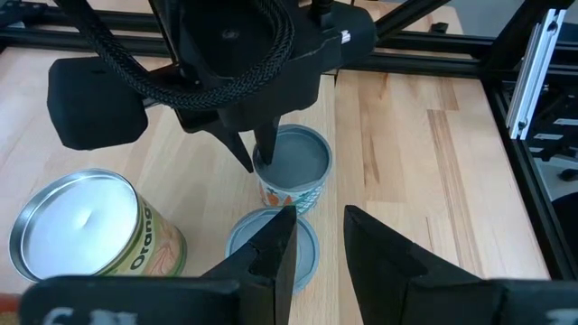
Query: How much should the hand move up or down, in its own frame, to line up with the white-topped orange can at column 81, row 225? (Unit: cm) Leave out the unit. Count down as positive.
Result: 3.6
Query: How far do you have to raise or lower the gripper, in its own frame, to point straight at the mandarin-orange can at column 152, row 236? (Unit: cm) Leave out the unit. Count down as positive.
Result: 5.4
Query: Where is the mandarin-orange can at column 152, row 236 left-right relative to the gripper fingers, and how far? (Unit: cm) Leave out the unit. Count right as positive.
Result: -10.2
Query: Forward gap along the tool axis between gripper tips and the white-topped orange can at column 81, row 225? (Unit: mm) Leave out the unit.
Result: 52
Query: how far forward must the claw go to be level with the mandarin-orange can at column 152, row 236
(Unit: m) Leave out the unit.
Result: 0.066
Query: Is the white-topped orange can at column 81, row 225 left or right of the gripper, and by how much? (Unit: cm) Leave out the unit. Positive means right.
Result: -13.5
